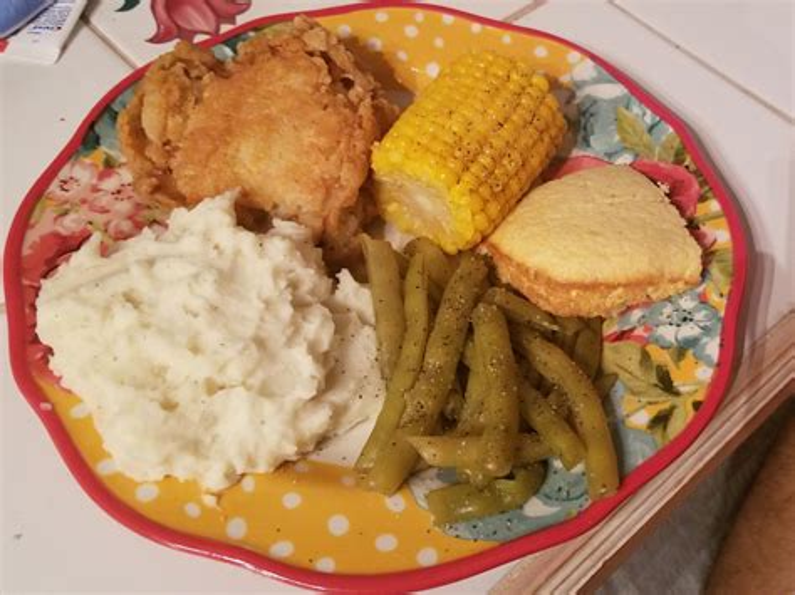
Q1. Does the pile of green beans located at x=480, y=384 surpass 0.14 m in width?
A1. No.

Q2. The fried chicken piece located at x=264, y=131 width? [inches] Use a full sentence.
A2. The estimated width of the fried chicken piece located at x=264, y=131 is 4.0 in.

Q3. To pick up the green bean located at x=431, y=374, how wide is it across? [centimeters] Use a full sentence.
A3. The span of the green bean located at x=431, y=374 from edge to edge is 1.2 cm.

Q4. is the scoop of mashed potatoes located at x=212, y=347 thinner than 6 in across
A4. Yes.

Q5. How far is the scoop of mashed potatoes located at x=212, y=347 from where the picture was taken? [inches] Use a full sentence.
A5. Looking through the camera, the scoop of mashed potatoes located at x=212, y=347 is about 18.2 in away.

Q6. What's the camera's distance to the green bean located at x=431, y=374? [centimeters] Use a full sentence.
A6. The z-distance from the camera to the green bean located at x=431, y=374 is 47.8 cm.

